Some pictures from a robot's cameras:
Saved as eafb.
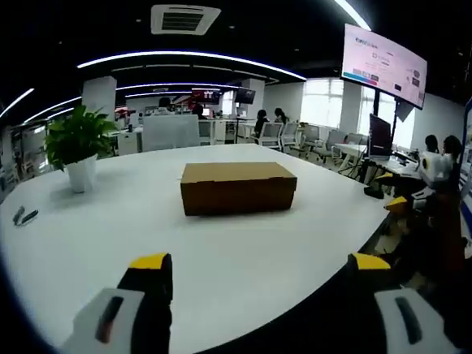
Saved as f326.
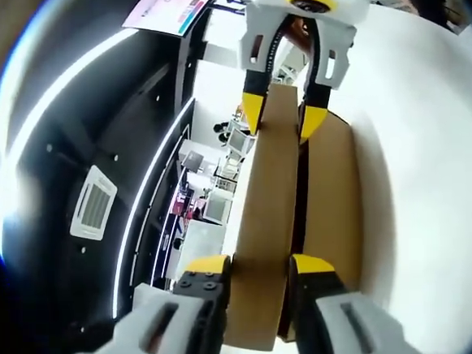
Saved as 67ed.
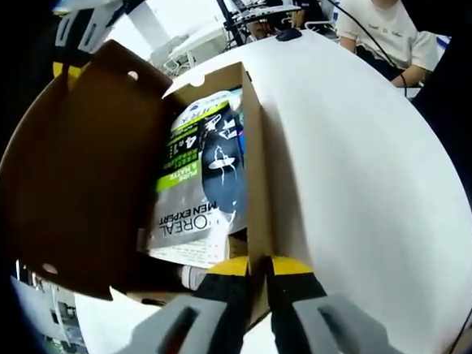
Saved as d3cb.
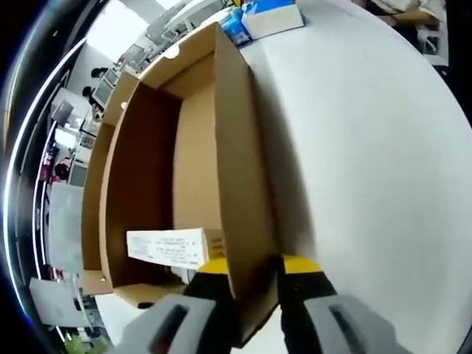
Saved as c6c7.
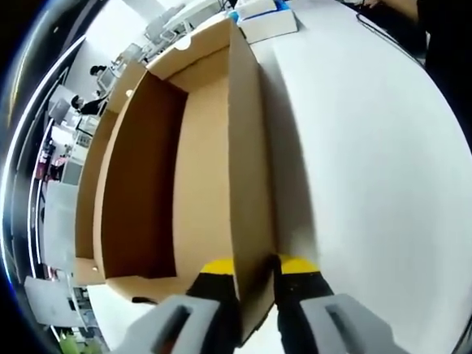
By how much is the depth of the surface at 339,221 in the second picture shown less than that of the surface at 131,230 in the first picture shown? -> 0.18 m.
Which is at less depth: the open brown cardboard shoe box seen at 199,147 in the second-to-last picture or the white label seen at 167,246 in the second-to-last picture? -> The white label.
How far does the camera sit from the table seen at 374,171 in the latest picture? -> About 0.12 m.
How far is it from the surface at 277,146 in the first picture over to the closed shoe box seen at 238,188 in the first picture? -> About 3.14 m.
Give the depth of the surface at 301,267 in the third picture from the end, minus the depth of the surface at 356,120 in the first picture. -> -3.84 m.
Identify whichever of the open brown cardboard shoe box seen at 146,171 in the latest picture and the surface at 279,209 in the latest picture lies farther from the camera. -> The open brown cardboard shoe box seen at 146,171 in the latest picture.
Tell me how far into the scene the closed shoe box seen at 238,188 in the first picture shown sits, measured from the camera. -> About 0.41 m.
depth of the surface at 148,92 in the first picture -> About 5.17 m.
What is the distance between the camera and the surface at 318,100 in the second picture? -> About 0.14 m.
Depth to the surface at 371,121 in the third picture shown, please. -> About 0.18 m.
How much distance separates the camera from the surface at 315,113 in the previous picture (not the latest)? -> About 0.15 m.
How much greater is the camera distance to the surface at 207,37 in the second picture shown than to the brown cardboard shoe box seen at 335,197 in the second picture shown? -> About 3.54 m.
